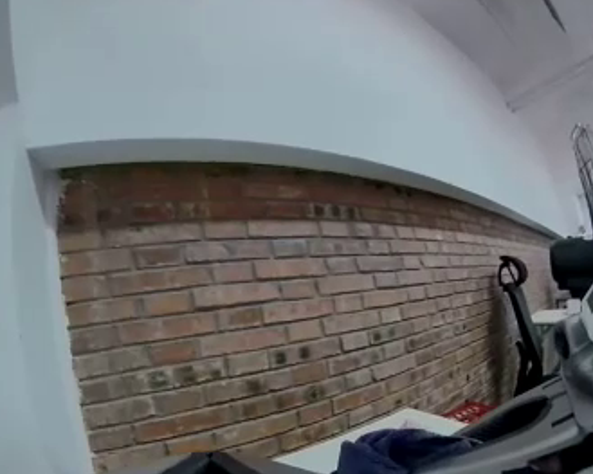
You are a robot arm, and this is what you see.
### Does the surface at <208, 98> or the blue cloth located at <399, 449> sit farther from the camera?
That's the surface at <208, 98>.

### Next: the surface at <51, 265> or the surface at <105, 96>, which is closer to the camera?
Should be the surface at <51, 265>.

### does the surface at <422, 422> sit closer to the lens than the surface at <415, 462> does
No.

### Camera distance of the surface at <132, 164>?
Estimated at 63.2 cm.

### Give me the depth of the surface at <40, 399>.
About 24.2 cm.

